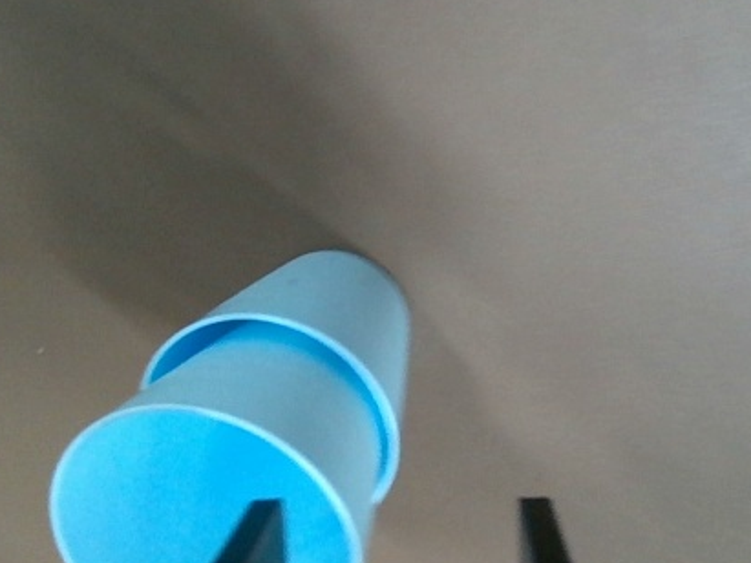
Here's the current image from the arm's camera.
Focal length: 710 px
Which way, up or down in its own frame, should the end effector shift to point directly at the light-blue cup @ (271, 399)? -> up
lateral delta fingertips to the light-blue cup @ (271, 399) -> left: 1.3 in
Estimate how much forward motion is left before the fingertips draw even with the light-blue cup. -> 0.6 in
